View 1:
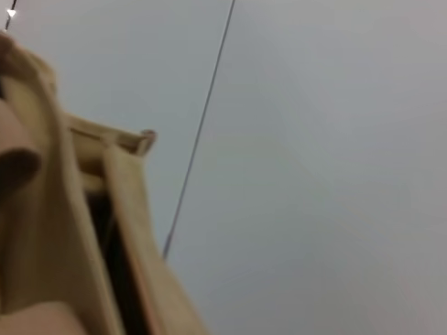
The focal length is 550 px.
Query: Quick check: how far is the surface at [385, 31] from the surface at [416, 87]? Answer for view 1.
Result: 3.0 inches
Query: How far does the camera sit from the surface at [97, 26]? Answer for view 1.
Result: 31.4 inches
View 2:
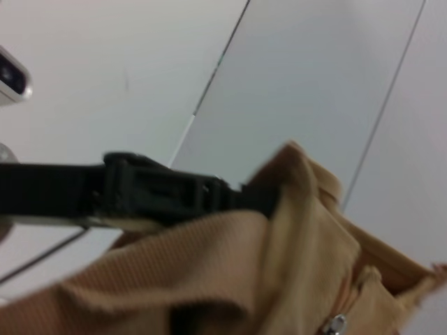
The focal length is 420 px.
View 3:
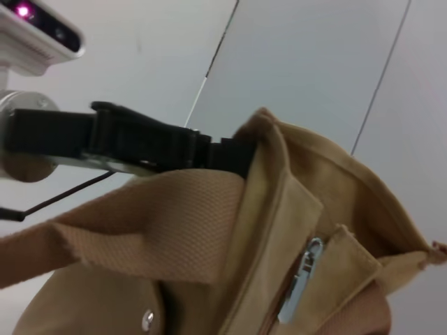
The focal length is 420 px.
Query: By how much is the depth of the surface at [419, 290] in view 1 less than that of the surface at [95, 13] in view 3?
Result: 7.4 inches
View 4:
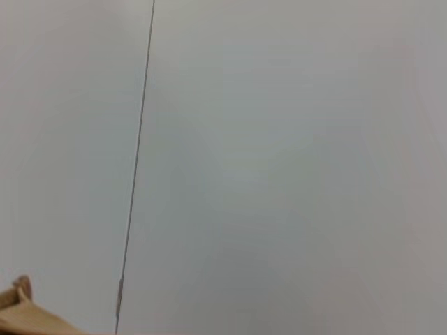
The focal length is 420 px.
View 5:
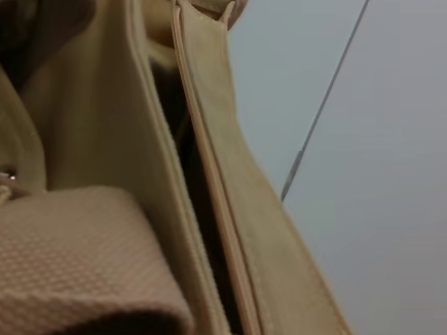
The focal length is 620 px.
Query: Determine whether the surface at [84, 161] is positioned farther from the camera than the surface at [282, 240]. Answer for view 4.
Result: Yep
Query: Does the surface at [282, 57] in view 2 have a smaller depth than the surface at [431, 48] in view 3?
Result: Nope
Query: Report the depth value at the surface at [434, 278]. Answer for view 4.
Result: 19.6 inches
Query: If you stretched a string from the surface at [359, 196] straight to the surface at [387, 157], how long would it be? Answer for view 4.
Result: 2.4 inches
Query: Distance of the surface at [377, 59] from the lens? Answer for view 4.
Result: 21.9 inches
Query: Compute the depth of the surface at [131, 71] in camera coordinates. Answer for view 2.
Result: 31.3 inches
